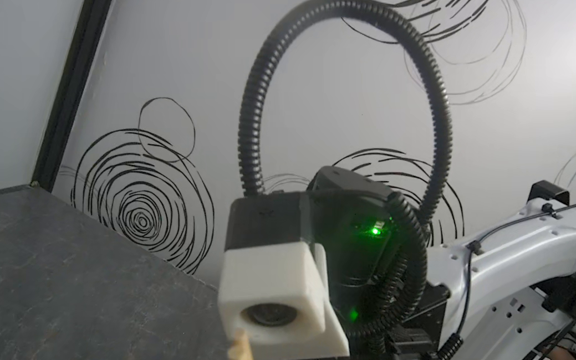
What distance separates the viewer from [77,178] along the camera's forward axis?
804 millimetres

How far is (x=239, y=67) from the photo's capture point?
722 mm

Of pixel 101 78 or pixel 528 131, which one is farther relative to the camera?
pixel 101 78

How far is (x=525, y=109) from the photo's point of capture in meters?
0.658

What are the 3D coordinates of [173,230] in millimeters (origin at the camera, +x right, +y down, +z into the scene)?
(-240, 104, 786)

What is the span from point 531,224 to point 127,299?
56.1 centimetres

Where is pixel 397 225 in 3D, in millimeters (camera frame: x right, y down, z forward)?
(53, 21, 176)

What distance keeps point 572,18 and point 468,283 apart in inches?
22.32

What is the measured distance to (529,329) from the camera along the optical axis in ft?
1.242

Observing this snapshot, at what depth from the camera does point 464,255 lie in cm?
31.7

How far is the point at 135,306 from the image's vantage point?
58.3 cm

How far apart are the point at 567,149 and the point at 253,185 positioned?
2.321 feet

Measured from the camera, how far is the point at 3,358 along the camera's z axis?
1.332 ft

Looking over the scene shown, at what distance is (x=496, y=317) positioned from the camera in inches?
15.79

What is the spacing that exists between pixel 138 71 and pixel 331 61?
14.40 inches

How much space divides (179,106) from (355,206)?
611mm

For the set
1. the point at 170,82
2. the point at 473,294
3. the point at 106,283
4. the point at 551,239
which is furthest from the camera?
the point at 170,82

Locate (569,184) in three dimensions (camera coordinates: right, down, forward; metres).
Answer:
(0.512, 0.011, 0.662)

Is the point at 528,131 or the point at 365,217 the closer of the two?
the point at 365,217

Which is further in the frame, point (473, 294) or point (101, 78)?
point (101, 78)

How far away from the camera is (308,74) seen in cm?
70.4

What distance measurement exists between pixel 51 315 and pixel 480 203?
2.360 ft

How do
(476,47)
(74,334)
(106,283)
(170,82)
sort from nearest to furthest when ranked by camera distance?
1. (74,334)
2. (106,283)
3. (476,47)
4. (170,82)
